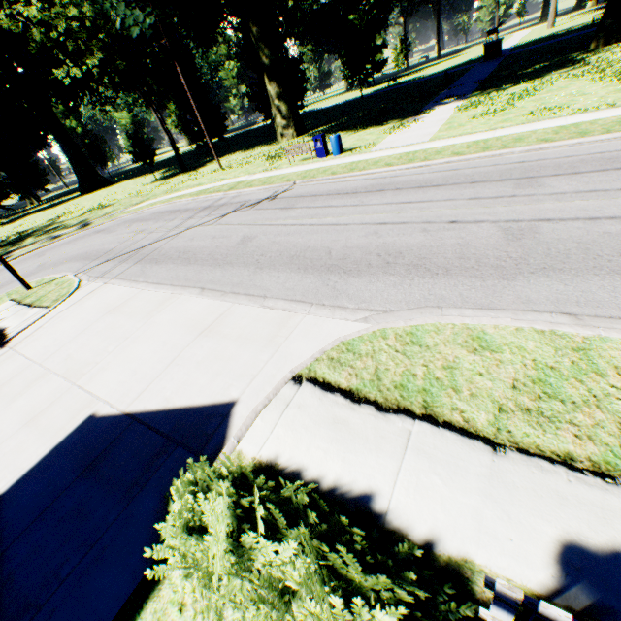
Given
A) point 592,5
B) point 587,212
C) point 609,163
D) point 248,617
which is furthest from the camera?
point 592,5

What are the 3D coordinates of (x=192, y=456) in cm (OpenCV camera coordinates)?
(-168, 208, 441)

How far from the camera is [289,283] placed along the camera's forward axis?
756 cm

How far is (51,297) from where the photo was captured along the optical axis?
11.7 metres

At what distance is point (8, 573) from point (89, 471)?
126cm

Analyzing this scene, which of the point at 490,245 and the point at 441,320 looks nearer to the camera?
the point at 441,320

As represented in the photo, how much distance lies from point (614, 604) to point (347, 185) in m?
12.8

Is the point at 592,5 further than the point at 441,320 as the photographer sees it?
Yes

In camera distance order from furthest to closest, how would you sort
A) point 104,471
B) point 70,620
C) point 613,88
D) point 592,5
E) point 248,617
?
point 592,5 → point 613,88 → point 104,471 → point 70,620 → point 248,617

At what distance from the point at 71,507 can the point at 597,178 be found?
1225 centimetres

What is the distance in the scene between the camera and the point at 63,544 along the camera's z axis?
154 inches

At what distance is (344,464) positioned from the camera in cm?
362

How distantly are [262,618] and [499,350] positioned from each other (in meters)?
3.97

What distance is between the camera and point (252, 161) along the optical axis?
2572 centimetres

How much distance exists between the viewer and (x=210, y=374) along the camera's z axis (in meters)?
5.64

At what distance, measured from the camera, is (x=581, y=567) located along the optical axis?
246 centimetres

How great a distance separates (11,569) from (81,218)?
2982 cm

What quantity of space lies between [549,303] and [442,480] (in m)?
3.42

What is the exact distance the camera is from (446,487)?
315 cm

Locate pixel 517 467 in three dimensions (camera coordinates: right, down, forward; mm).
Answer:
(2082, 1575, 3121)

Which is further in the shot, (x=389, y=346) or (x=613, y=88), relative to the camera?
(x=613, y=88)

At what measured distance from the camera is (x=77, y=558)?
373cm

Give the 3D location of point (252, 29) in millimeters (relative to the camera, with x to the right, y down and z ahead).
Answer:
(-4866, -23677, 26172)
